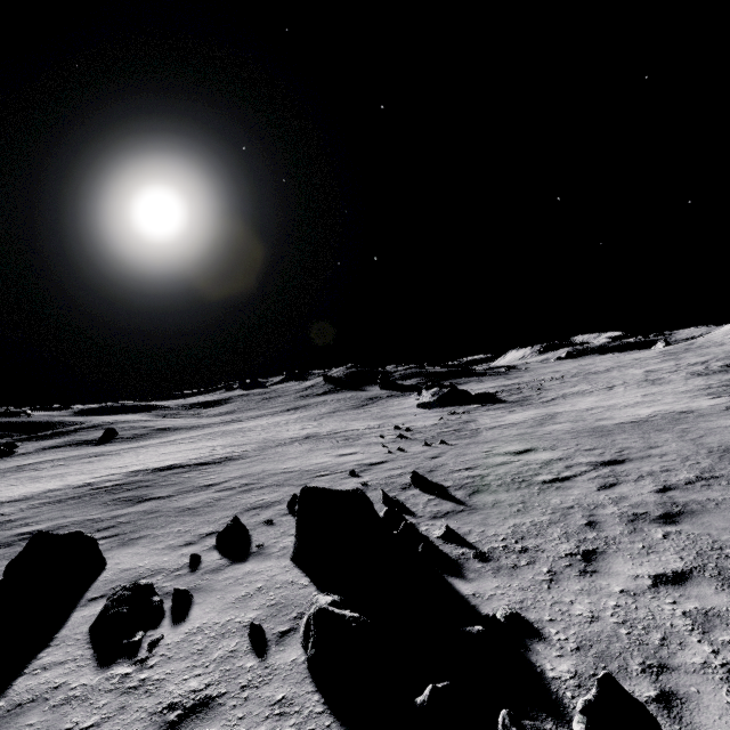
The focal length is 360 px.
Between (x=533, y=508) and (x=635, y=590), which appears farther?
(x=533, y=508)

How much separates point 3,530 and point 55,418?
74062mm

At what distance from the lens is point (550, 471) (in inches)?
418

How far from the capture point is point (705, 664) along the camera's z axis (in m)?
3.59

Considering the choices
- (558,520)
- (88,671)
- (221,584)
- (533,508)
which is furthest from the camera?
(533,508)

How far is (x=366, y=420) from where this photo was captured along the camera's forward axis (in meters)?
33.6

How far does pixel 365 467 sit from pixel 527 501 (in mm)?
6963

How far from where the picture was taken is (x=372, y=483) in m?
12.0

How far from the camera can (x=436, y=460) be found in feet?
45.8

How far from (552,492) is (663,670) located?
5633mm

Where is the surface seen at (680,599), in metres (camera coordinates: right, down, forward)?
(3.95, 2.93, 4.57)

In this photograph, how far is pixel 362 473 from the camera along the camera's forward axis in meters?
13.4

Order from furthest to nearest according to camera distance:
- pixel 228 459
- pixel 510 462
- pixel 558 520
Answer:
pixel 228 459 → pixel 510 462 → pixel 558 520

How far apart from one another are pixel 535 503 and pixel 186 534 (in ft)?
28.3

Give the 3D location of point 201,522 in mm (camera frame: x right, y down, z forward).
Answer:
(-4558, 4399, 10164)

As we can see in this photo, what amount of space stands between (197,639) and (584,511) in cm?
738

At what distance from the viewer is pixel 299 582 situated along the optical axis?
244 inches

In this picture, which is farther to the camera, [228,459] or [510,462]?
[228,459]

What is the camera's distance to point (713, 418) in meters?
14.3

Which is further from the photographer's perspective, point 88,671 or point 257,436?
point 257,436

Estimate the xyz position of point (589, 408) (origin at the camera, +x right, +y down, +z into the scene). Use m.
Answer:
(13.01, 2.55, 21.19)

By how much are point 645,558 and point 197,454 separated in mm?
24133

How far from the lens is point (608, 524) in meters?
6.92
